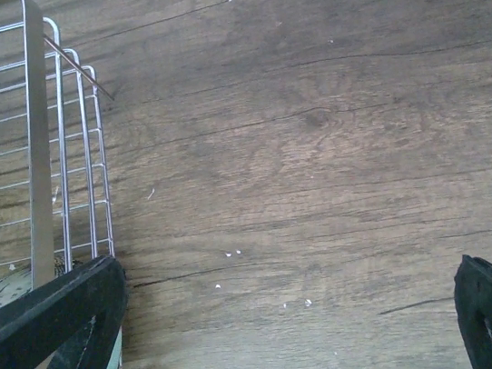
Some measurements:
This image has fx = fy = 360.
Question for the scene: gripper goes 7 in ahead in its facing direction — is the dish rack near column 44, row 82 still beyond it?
no
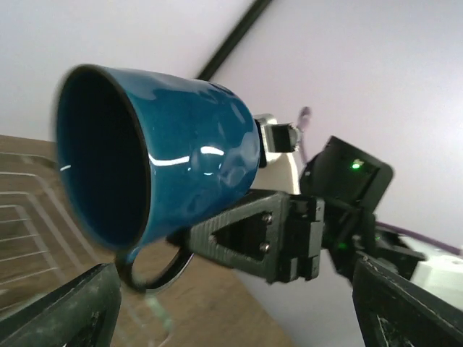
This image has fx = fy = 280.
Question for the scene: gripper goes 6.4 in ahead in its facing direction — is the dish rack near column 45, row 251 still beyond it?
yes
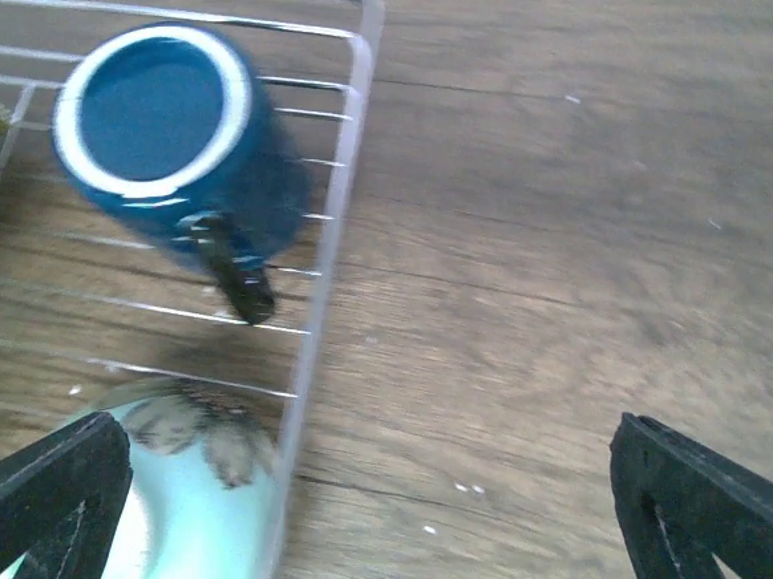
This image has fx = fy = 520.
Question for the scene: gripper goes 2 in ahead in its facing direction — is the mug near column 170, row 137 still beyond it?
yes
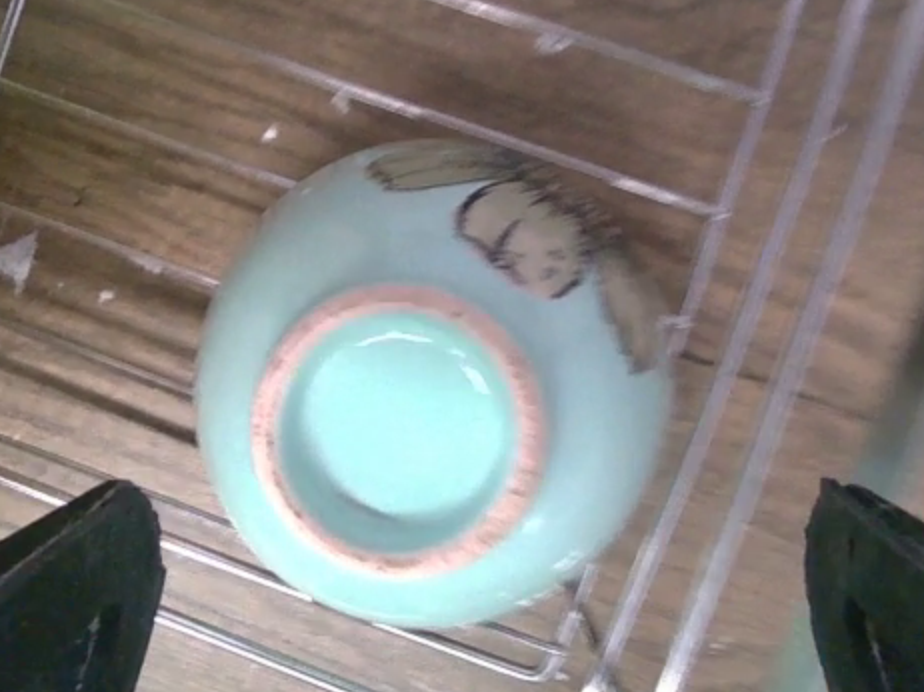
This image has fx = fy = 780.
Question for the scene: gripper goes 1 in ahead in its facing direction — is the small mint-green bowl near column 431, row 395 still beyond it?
yes
